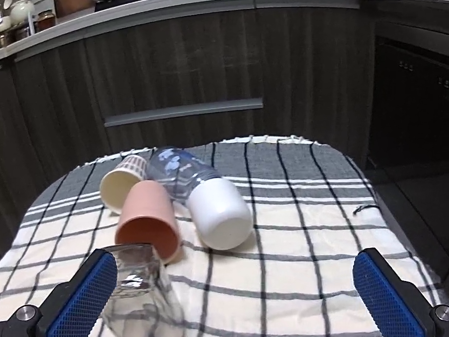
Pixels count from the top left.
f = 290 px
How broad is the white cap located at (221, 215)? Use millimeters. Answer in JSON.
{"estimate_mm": 63}

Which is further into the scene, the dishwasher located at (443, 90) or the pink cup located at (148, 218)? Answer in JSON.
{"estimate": "dishwasher"}

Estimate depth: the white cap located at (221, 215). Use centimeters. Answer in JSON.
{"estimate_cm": 31.1}

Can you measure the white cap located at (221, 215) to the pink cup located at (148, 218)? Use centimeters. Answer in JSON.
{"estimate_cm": 7.9}

